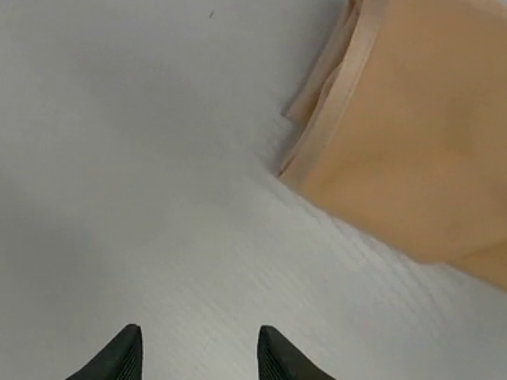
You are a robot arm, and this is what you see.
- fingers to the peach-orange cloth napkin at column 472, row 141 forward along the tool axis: 3.8 inches
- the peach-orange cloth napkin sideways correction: right 4.3 inches
